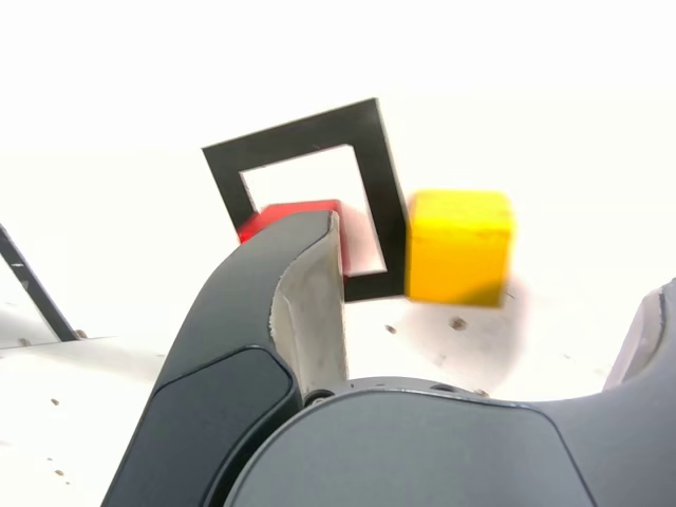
**Question:** Does the yellow cube have a width larger than 8.9 cm?
**Answer:** no

